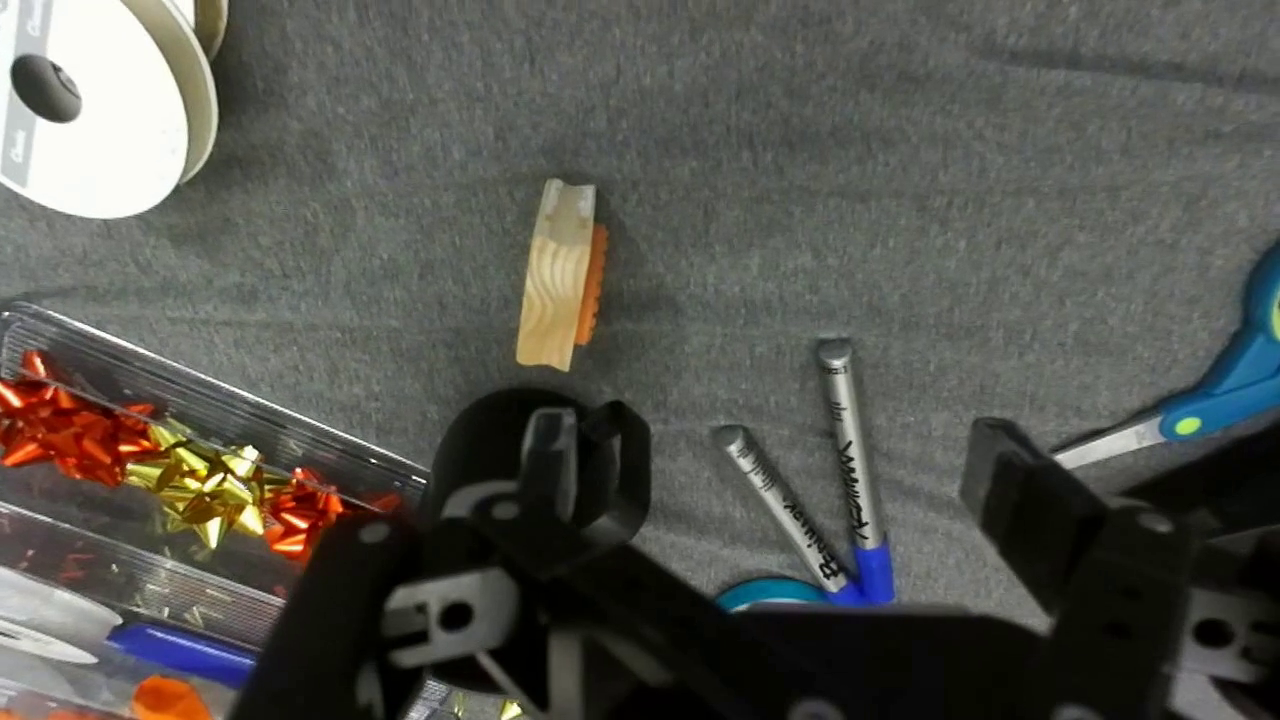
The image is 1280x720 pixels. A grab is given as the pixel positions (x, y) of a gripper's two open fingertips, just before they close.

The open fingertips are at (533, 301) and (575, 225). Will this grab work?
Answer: No

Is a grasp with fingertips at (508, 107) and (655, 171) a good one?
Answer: No

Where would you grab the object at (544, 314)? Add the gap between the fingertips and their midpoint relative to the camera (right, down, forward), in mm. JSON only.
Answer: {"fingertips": [[506, 255], [631, 275]], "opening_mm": 47, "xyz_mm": [-26, -37, 274]}

